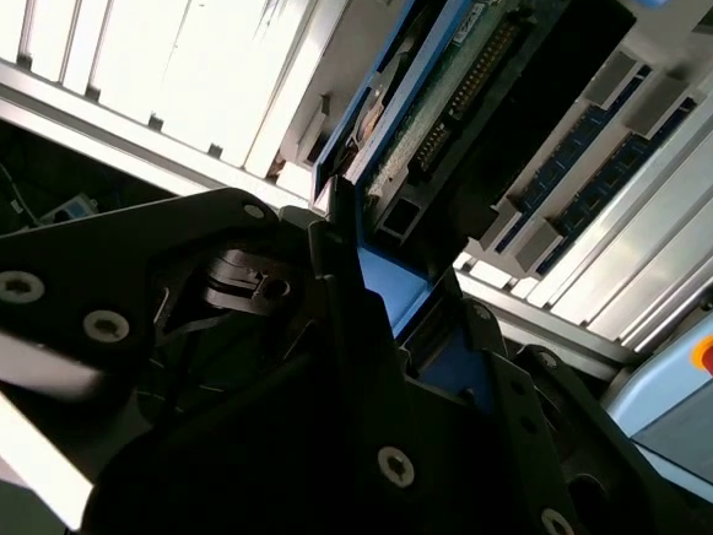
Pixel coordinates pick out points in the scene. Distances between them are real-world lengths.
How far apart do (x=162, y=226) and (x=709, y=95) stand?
13.93 inches

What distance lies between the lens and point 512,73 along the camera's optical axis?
0.368 feet

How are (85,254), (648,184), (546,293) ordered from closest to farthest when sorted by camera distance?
1. (85,254)
2. (648,184)
3. (546,293)

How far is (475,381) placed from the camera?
101mm

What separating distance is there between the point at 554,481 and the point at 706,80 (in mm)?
329

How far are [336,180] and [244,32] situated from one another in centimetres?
17.3

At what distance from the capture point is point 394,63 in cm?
18.6

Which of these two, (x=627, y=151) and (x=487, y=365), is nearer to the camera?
(x=487, y=365)

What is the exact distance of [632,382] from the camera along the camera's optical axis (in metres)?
0.399

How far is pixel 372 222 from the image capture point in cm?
13.7

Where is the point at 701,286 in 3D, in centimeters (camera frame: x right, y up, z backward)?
(27.2, -1.5, -38.7)

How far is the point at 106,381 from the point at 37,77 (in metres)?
0.299

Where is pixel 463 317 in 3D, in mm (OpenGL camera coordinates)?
(27, -13, -125)

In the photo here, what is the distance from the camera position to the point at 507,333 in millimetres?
400

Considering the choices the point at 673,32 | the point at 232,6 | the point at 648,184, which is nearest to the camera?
the point at 673,32

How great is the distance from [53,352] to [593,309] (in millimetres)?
405

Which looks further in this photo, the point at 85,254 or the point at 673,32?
the point at 673,32

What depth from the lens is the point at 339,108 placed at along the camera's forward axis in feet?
0.970

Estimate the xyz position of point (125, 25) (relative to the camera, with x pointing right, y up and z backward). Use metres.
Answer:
(-0.132, 0.139, -0.271)

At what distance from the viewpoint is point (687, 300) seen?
0.393 meters

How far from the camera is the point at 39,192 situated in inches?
46.10

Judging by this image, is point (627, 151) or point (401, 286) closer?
point (401, 286)

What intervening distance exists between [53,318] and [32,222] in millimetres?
1391
